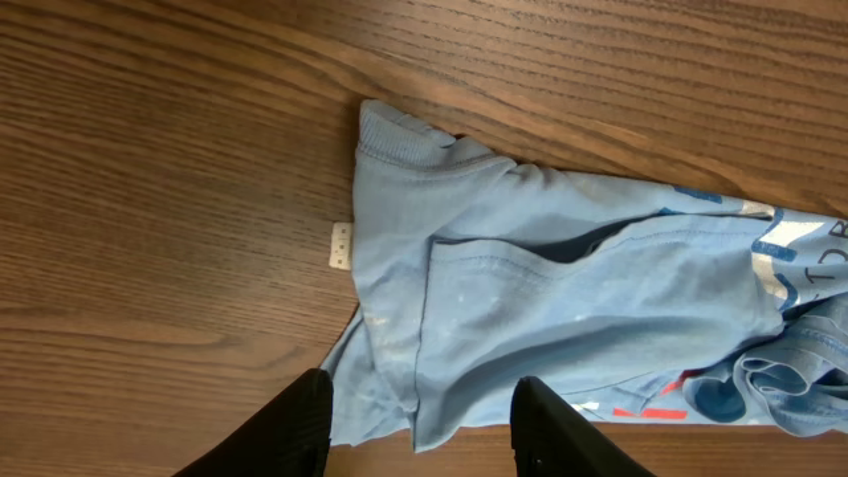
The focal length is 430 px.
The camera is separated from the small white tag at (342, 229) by 21.2 centimeters.
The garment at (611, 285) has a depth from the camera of 22.9 centimeters.
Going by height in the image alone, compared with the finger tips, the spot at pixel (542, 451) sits lower.
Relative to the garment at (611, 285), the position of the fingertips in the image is lower.
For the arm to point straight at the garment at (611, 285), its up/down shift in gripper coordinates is 5.0 centimeters down.
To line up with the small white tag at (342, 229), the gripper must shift left.
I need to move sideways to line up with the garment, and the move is 10.0 centimeters to the right.
